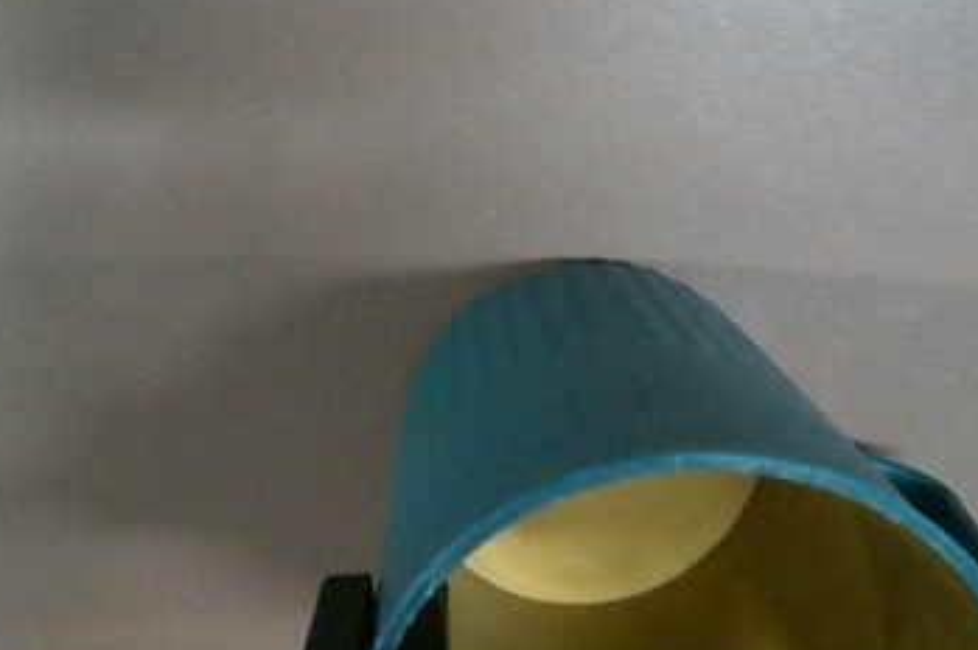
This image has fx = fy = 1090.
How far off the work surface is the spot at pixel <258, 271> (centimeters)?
0.0
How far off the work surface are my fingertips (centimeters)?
5.0
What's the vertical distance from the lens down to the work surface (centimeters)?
19.6
